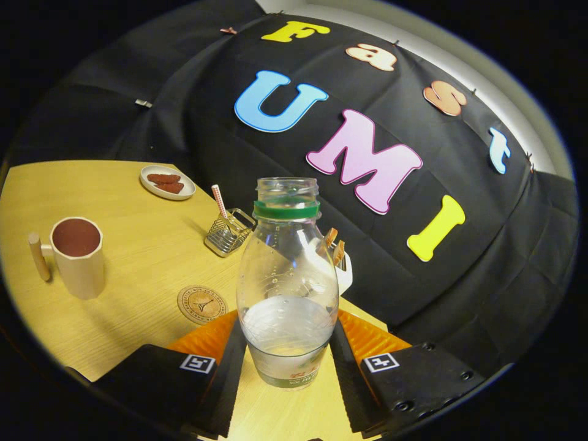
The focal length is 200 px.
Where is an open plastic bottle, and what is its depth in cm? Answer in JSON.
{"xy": [286, 275], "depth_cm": 9.2}
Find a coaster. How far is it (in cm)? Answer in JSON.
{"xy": [201, 303], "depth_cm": 30.6}
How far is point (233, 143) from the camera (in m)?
0.676
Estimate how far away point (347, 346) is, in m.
0.085
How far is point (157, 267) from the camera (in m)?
0.322
